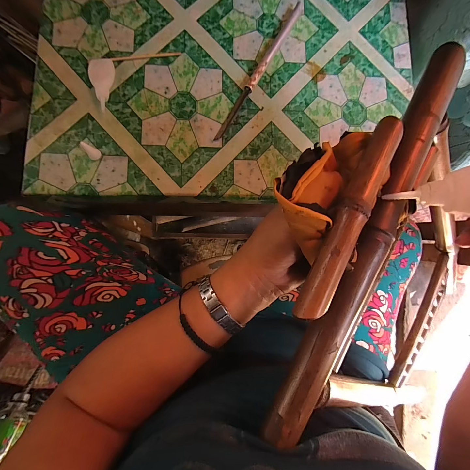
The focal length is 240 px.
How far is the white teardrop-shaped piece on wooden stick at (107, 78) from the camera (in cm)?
31.9
